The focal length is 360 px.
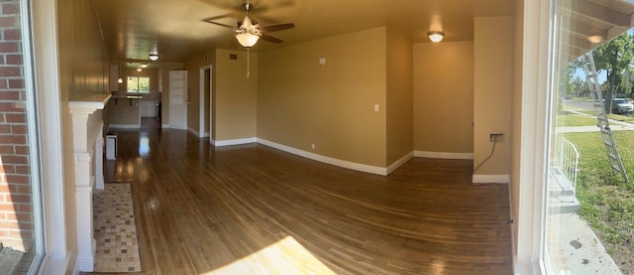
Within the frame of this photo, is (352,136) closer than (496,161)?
No

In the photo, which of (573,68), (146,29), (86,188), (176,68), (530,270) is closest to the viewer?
(573,68)

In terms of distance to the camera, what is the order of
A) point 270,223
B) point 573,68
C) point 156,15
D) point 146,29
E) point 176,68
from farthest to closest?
point 176,68 → point 146,29 → point 156,15 → point 270,223 → point 573,68

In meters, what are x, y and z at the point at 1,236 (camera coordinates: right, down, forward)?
(-1.25, 0.39, 1.45)

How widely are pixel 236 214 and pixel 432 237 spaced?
1.90m

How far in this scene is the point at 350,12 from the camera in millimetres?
4570

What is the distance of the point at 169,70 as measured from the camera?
11.9 m

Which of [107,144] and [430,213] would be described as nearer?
[430,213]

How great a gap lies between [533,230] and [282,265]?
1605 millimetres

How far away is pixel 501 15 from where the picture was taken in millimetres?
4590

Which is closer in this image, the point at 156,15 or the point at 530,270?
the point at 530,270

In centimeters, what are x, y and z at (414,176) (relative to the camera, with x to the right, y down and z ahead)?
(149, 59, 556)

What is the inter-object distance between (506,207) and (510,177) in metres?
0.54

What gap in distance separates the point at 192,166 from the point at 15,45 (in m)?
4.67

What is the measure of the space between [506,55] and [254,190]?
371cm

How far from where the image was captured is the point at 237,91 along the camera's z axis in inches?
338

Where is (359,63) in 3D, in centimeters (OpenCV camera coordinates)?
(67, -118, 577)

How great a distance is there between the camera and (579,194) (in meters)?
1.15

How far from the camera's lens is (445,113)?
23.0ft

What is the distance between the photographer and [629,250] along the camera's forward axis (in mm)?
751

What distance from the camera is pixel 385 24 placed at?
207 inches

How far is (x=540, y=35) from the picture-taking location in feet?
5.86

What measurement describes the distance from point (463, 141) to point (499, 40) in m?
2.59
